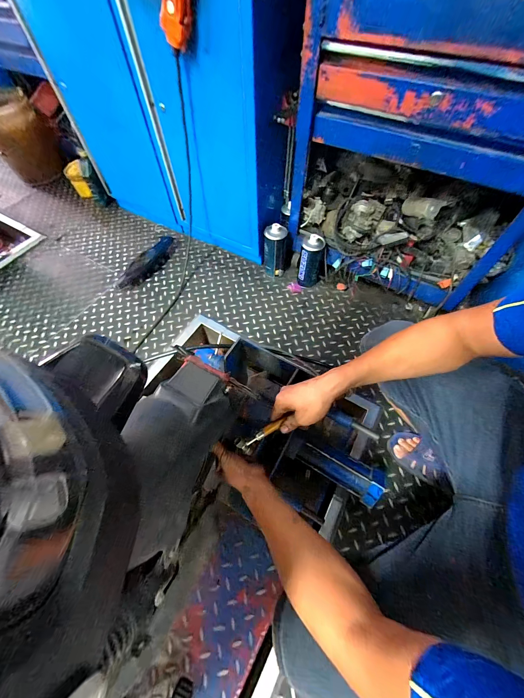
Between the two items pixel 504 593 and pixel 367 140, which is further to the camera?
pixel 367 140

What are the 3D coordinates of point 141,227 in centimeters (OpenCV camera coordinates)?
(-58.9, -59.4, 131.8)

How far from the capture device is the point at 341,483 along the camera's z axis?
610 mm

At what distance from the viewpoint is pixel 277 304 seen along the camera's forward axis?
105.8 centimetres

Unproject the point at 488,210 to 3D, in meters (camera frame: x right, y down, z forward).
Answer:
(0.732, -0.447, 0.870)

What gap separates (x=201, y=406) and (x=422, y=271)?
860 mm

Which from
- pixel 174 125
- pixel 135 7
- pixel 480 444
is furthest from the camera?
pixel 174 125

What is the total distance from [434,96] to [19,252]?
5.254 ft

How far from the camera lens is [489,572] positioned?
375mm

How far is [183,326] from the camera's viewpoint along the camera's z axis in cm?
101.4

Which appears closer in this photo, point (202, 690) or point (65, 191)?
point (202, 690)

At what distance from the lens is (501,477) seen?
0.420 meters

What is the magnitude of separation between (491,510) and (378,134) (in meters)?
0.818

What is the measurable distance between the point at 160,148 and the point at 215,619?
135.2 cm

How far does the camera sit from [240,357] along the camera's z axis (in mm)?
801

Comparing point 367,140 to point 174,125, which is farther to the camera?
point 174,125

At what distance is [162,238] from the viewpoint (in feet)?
4.110

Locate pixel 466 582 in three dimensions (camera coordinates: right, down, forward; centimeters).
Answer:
(28.7, 32.8, 37.9)

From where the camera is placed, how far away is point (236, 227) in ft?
3.447

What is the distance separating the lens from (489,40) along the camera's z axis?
1.632 ft

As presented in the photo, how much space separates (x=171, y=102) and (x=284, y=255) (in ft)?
1.848

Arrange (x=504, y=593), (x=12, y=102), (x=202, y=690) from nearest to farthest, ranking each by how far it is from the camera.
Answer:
(x=504, y=593), (x=202, y=690), (x=12, y=102)

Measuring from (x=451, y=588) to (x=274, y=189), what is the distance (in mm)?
1139
